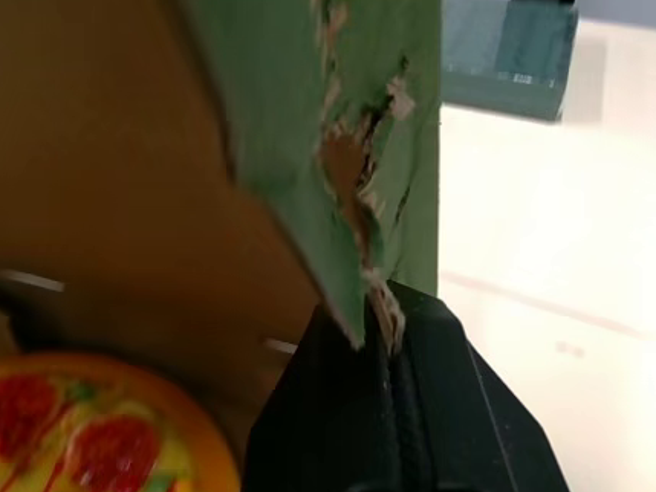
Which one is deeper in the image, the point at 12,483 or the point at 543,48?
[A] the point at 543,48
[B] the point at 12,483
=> [A] the point at 543,48
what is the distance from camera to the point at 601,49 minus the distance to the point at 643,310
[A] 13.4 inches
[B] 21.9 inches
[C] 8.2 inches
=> [C] 8.2 inches
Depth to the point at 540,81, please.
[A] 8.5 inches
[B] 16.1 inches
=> [B] 16.1 inches
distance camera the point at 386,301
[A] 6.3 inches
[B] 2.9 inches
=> [B] 2.9 inches
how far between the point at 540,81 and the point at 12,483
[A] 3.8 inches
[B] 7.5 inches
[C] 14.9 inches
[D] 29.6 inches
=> [C] 14.9 inches
